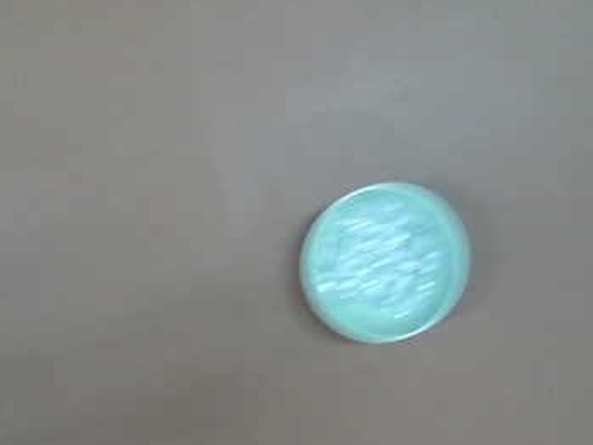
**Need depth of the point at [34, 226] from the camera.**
60.8 centimetres.

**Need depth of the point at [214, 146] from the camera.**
61.0 centimetres.

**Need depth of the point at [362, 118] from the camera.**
61.3 centimetres.

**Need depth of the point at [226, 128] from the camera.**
61.0 centimetres.

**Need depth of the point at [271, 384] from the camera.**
61.6 centimetres.

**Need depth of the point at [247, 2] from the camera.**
60.7 centimetres.

